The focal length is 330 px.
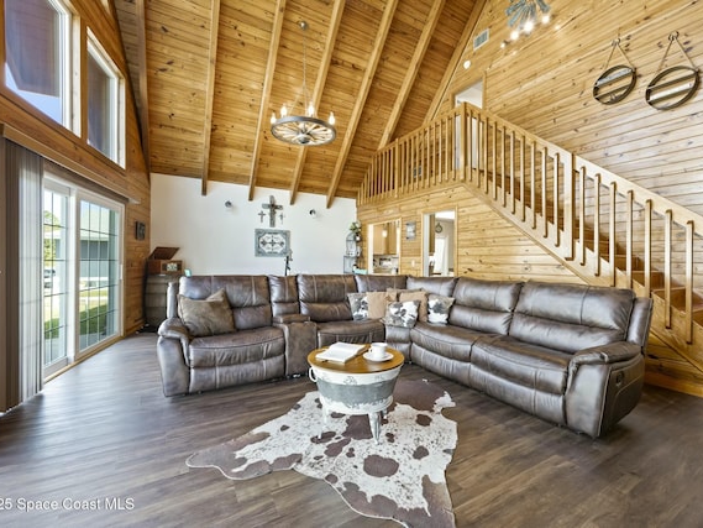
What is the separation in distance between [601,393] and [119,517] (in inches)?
112

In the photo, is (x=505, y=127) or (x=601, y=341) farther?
(x=505, y=127)

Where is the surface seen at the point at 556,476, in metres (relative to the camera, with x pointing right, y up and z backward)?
(1.17, -1.21, -1.86)

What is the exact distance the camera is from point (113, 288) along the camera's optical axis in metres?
4.97

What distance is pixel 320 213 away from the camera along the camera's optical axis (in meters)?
8.28

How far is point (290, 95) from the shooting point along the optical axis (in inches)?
248

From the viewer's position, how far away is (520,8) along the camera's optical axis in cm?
439

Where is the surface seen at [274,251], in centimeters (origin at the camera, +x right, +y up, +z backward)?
(-176, 28, -777)

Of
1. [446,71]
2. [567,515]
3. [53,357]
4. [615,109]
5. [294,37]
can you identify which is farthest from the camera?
[446,71]

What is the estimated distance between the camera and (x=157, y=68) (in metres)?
5.33

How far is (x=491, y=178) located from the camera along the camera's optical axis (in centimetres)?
518

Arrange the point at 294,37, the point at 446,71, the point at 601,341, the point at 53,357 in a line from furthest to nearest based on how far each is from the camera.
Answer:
the point at 446,71, the point at 294,37, the point at 53,357, the point at 601,341

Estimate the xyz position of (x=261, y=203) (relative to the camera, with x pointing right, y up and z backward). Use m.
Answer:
(-2.04, 1.38, -7.64)

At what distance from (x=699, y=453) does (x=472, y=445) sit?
1.46 metres

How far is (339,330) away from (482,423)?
1.74 metres

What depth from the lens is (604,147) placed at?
4517 mm

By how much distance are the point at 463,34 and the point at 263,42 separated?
13.5 ft

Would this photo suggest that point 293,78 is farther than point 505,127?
Yes

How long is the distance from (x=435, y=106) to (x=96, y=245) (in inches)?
274

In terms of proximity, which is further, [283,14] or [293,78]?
[293,78]

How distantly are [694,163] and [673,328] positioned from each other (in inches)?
77.4

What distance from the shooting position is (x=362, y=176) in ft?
27.3

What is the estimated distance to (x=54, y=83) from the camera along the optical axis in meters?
3.55
